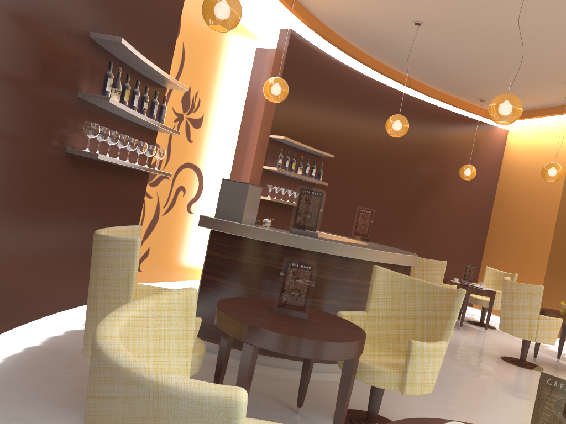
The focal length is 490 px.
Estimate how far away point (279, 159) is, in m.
6.90
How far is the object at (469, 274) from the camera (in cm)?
809.2
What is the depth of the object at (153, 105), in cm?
456.2
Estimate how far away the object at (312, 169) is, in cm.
758.8
